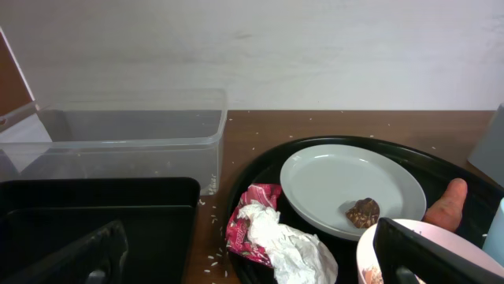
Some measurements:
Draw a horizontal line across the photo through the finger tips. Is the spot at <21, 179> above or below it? above
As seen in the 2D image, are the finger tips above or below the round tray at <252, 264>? above
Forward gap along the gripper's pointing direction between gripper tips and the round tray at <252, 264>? 10.6 centimeters
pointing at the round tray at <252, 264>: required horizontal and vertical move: 0.0 centimeters to the right / 15.2 centimeters down
